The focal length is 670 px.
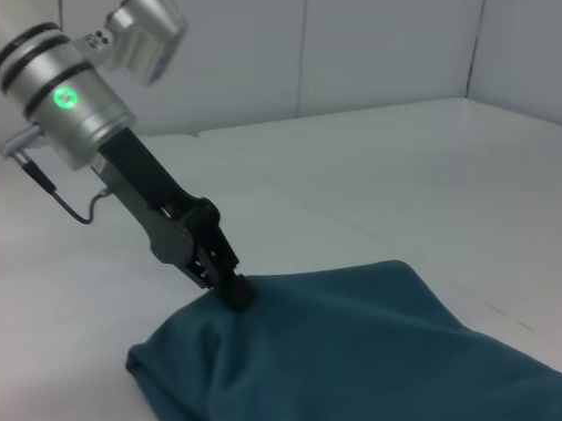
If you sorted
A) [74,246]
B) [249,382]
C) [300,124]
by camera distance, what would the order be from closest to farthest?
[249,382] → [74,246] → [300,124]

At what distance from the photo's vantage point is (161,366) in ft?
1.523

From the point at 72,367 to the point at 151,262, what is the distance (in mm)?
161

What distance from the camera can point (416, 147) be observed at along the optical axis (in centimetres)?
100.7

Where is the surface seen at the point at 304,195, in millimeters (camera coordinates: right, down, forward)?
(28, -18, 794)

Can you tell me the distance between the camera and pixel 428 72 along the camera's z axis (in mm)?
1227

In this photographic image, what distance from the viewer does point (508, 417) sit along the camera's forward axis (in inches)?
17.65

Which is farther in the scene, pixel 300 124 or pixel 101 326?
pixel 300 124

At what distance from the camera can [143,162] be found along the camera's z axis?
45.2 centimetres

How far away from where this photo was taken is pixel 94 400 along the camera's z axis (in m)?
0.434

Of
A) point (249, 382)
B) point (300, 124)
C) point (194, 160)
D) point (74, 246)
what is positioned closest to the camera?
point (249, 382)

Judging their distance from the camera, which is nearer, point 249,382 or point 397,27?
point 249,382

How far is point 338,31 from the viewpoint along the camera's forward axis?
1.084 metres

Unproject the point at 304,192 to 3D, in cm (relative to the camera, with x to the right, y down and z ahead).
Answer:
(2.8, -2.2, 80.6)

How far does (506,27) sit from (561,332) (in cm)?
76.9

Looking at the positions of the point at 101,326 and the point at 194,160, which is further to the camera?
the point at 194,160

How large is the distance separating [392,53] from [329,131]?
8.43 inches

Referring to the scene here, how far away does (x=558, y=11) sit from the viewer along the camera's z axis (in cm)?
109.5

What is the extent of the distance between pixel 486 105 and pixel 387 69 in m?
0.221

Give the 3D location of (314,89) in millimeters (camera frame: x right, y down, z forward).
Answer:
(55, -201, 1109)

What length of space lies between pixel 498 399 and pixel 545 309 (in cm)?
15.6

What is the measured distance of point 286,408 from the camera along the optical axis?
43.2 cm

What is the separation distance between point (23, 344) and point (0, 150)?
46.0cm
